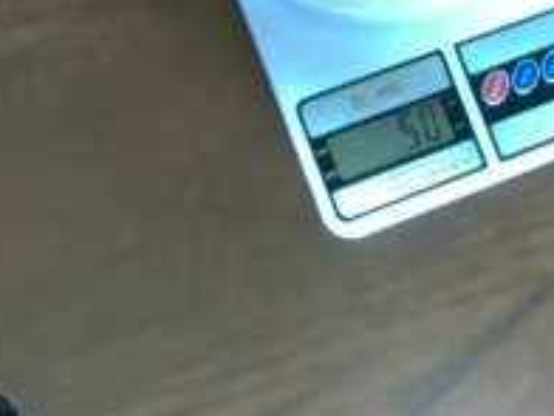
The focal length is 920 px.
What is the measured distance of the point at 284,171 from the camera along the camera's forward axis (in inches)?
16.15

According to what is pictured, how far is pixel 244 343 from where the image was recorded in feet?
1.31

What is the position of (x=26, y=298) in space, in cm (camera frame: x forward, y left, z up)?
(41.3, 9.9, -3.6)

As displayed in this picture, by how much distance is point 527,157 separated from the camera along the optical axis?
0.39 metres

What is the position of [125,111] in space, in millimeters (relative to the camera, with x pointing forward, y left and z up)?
(424, 63, 43)

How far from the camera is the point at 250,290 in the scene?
15.85 inches

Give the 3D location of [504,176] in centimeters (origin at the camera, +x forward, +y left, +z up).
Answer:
(38.5, -9.7, 1.3)

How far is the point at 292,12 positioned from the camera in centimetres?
40.0

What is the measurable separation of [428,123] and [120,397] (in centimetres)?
16.8

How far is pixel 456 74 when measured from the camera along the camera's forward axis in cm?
39.0

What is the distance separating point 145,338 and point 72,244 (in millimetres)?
51

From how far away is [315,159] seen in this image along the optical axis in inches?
15.41

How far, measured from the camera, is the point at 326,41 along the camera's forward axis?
15.58 inches

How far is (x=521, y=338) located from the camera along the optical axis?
1.262ft
